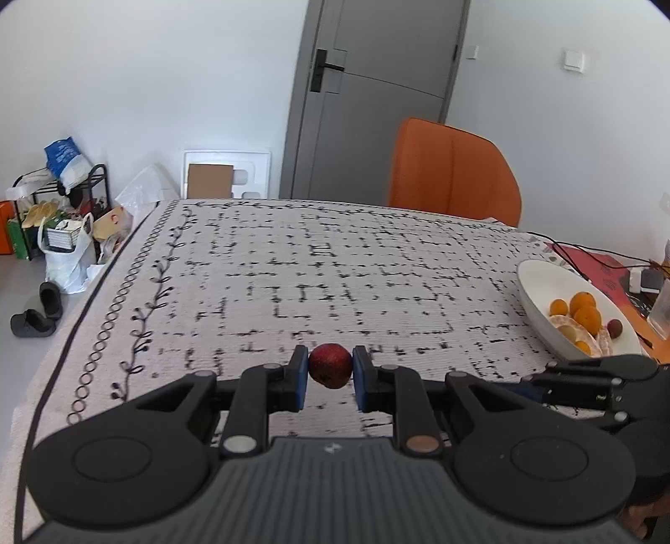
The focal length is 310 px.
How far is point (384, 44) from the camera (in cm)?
127.0
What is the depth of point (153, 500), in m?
0.04
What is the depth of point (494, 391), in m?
0.08
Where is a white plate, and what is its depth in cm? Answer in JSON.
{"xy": [545, 282], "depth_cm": 34.5}
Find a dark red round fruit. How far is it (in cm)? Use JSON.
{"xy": [331, 365], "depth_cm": 13.3}
